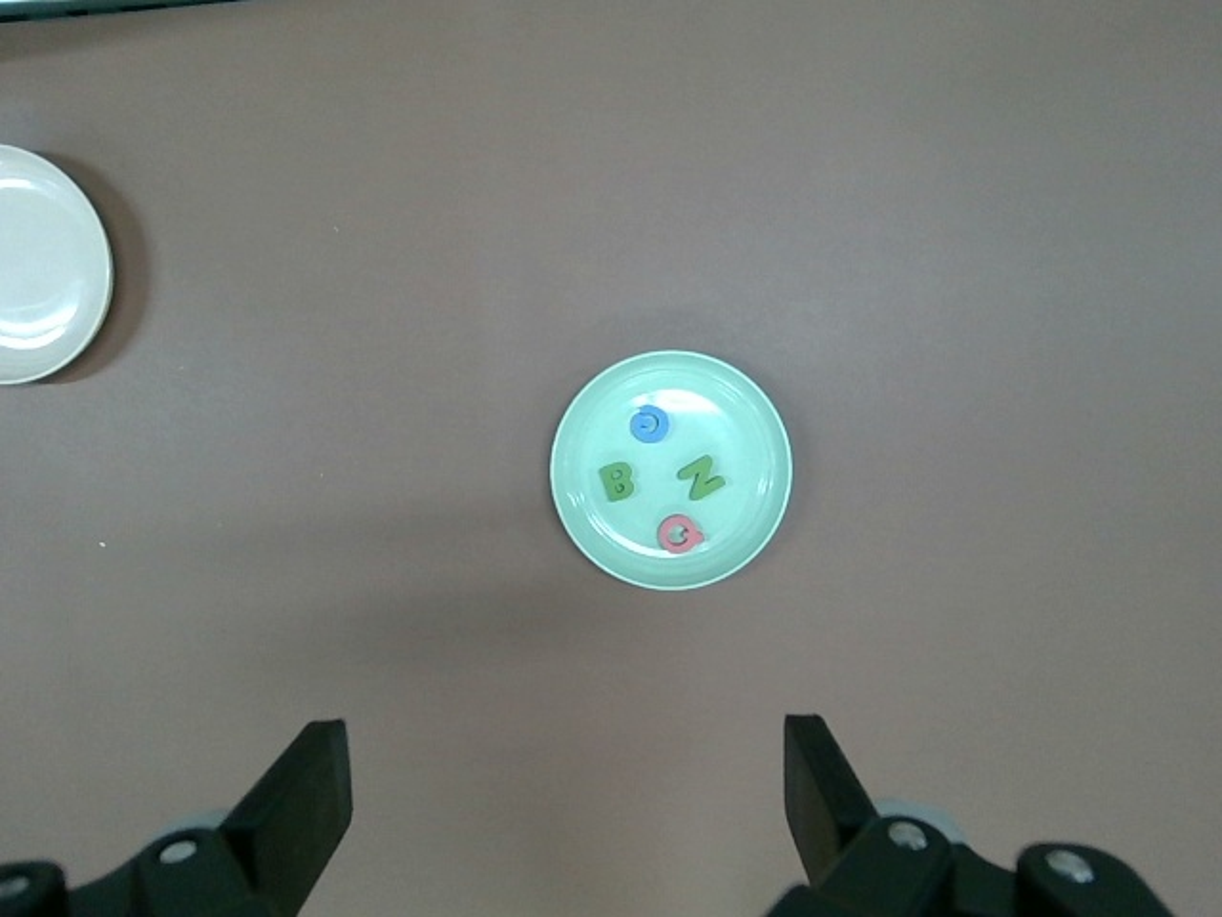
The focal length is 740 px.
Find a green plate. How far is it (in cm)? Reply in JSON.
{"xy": [673, 459], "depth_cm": 62.8}
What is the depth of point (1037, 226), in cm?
60.2
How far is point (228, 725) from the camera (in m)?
0.669
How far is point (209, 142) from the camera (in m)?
0.627
